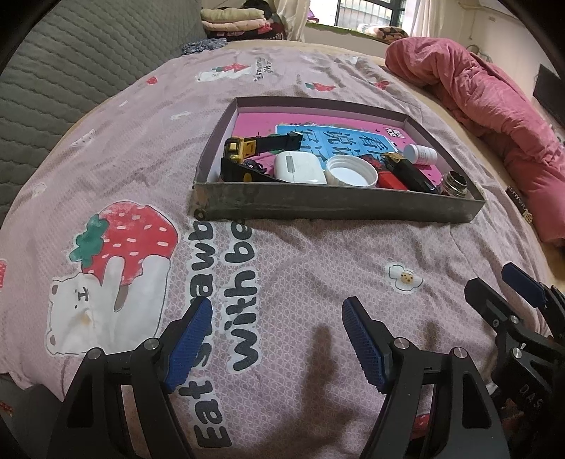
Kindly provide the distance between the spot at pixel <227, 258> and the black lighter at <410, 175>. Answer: About 19.4 cm.
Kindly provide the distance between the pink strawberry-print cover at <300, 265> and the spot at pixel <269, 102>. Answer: About 27.2 cm.
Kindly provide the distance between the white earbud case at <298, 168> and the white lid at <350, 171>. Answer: About 5.4 cm.
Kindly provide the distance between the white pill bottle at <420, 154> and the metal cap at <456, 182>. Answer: About 6.9 cm.
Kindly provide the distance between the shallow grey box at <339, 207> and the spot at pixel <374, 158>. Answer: About 12.1 cm.
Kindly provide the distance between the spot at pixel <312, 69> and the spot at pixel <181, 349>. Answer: About 67.5 cm.
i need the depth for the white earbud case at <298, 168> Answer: About 18.0 cm.
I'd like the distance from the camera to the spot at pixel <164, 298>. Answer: About 13.3 cm.
